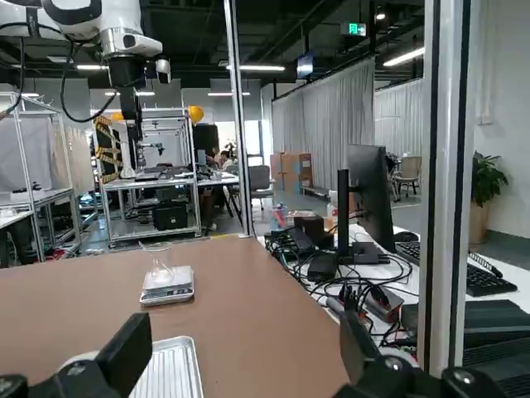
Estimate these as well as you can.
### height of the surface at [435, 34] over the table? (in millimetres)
532mm

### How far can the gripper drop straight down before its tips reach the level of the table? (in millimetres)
341mm

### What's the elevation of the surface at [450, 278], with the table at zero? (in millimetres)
252mm

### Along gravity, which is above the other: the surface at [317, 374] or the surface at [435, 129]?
the surface at [435, 129]

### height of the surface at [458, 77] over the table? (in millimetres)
482mm

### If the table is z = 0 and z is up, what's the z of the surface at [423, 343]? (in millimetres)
151mm

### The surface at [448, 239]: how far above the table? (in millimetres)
301mm

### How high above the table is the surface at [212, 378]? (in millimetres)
0mm

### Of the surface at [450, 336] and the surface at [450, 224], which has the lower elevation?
the surface at [450, 336]

